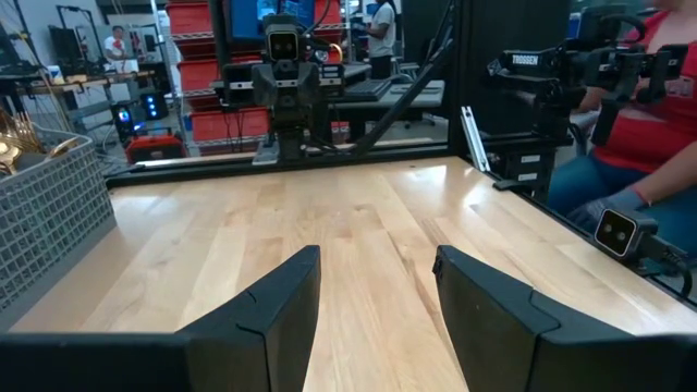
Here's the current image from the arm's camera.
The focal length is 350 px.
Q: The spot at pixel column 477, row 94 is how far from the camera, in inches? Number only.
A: 29.7
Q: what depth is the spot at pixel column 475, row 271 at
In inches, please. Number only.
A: 3.4
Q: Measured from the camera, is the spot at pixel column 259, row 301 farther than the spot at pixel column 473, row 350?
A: No
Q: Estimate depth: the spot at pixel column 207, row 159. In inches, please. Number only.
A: 31.5
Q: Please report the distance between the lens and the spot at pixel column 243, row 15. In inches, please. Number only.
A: 30.2
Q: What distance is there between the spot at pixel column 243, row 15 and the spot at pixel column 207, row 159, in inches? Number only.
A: 12.8
